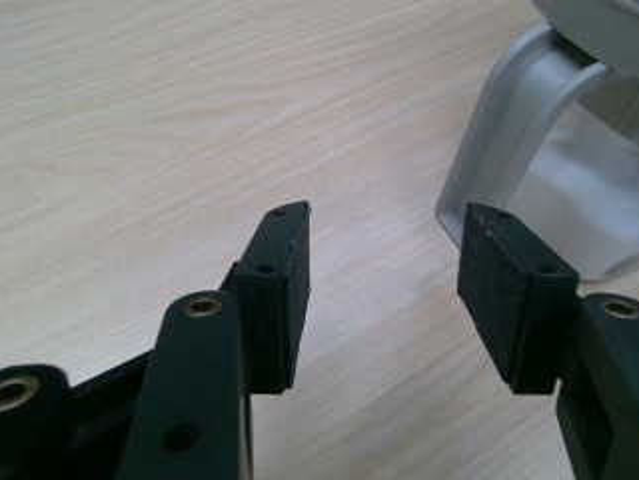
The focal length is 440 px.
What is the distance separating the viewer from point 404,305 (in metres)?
0.16

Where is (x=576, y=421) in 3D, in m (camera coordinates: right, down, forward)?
(0.043, 0.030, 0.069)

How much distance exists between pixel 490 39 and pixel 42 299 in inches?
11.06

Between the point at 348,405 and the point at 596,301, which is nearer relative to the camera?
the point at 596,301

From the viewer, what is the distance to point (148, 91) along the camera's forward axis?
9.43 inches

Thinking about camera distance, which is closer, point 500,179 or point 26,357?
point 500,179

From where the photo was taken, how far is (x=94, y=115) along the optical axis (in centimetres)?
22.9

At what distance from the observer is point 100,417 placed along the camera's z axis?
0.07 metres

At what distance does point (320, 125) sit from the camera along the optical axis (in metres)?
0.22

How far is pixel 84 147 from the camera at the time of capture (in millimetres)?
215

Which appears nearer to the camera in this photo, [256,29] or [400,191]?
[400,191]

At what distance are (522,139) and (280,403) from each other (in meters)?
0.11

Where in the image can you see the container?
(624,201)

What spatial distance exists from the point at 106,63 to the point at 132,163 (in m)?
0.09

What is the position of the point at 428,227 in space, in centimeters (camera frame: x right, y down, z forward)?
(4.7, -0.6, 18.4)

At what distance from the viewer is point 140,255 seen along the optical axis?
0.18m

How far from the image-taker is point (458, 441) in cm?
13.5

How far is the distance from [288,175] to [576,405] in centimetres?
15.5
